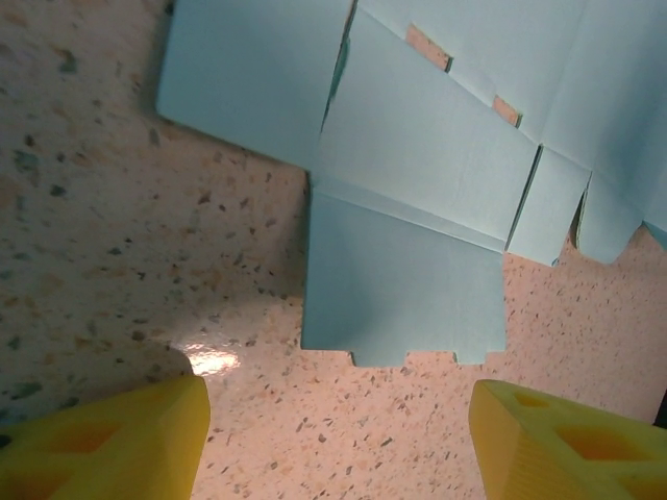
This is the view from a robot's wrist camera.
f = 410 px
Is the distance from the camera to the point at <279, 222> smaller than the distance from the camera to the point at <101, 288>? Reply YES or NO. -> NO.
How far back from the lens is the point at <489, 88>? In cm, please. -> 13.3cm.
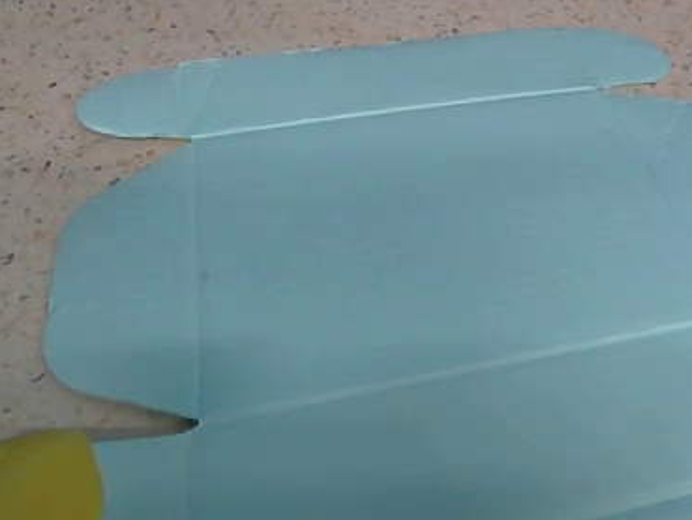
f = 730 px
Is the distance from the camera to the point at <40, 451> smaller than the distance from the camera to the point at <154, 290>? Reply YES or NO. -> YES.
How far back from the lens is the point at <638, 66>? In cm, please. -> 25.7cm.
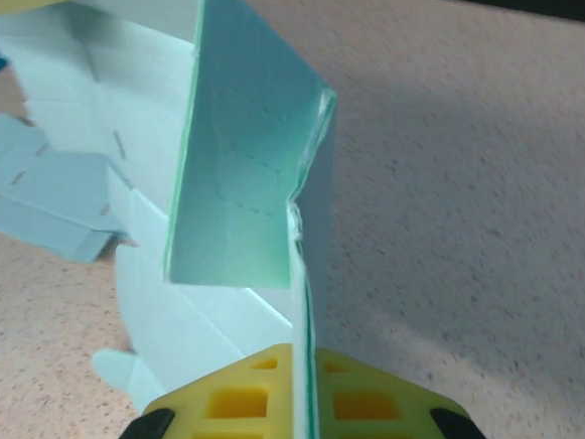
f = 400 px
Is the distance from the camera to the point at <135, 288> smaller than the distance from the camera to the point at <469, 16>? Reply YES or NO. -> YES.
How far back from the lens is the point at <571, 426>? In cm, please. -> 24.6cm.
